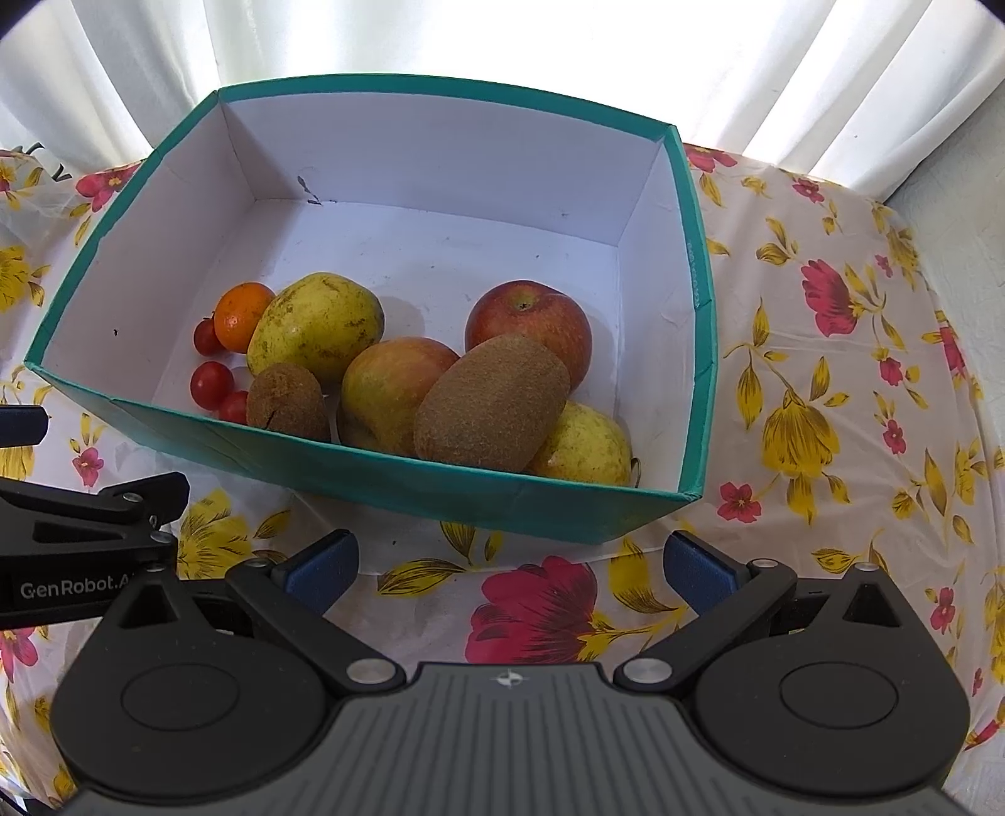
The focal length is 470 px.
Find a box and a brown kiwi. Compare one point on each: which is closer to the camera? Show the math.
Box: at (431, 191), depth ≈ 28.1 cm
Brown kiwi: at (497, 403), depth ≈ 15.4 cm
Comparison: 15.4 < 28.1
Answer: brown kiwi
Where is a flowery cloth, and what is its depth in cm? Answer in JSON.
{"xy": [853, 445], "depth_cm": 27.0}
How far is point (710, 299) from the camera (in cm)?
16.0
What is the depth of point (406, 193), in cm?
28.4
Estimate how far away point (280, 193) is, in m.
0.288
